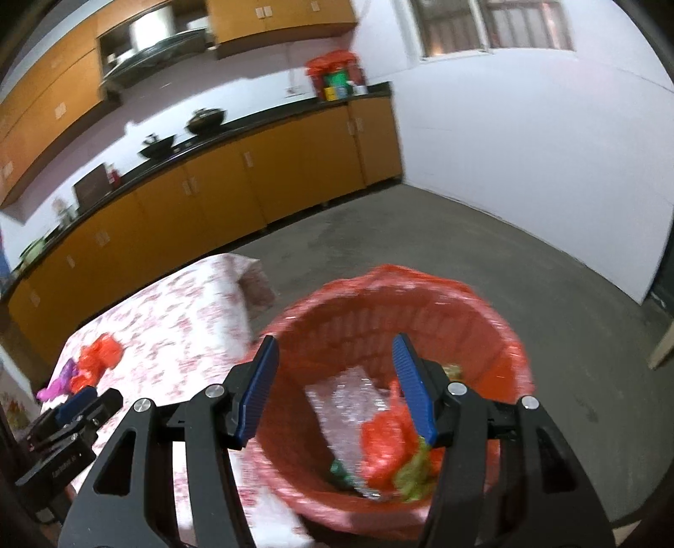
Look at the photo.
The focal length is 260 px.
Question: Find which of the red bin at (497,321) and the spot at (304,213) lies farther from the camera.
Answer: the spot at (304,213)

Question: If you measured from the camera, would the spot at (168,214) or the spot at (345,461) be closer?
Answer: the spot at (345,461)

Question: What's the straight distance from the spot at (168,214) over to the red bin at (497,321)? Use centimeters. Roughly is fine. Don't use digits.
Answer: one hundred seventy-six centimetres

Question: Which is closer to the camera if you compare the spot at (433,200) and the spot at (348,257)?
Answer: the spot at (348,257)

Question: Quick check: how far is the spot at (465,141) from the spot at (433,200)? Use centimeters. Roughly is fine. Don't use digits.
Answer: fifty centimetres

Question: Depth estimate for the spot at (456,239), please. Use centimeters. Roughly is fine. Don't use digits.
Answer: one hundred twenty-four centimetres

